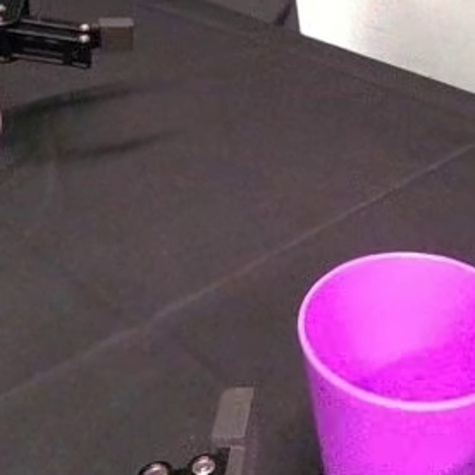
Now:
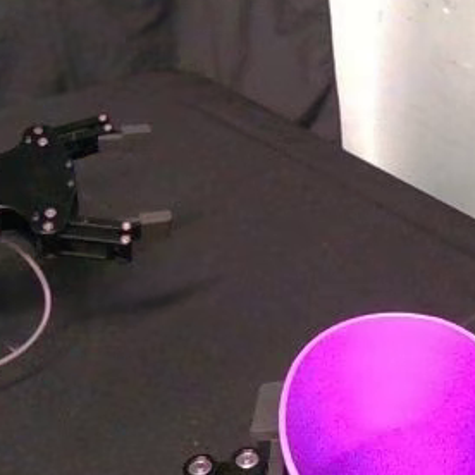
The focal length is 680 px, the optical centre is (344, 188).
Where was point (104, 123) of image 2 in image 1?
out of view
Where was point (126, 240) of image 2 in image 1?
[85, 39]
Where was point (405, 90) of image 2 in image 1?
[366, 11]
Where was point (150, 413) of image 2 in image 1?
[113, 231]
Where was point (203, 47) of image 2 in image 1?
out of view
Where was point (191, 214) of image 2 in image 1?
[151, 83]
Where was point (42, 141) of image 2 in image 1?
out of view
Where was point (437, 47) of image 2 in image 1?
out of view
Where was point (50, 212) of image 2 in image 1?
out of view
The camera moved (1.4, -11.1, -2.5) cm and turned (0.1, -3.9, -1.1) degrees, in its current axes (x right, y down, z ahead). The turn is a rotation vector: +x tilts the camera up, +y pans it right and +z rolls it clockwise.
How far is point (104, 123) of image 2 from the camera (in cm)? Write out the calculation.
In image 1: out of view, so can't triangulate
Depth ≈ 45.0 cm
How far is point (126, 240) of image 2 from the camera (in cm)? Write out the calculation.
In image 1: (85, 39)
Lens distortion: small
Without the rotation = (85, 39) rotated by (-0.1, 3.9, 1.1) degrees = (140, 39)
Shift in y = 39 − 240 = -201 px
Pixels from centre = 39 − 188 = -149 px
Depth = (focal length × move down − pixels from centre × move ahead) / shift = (680 × (-11.1) − (-149) × (-2.5)) / (-201) = (-7548 − 372.5) / (-201) = -7920.5 / (-201) = 39.4 cm
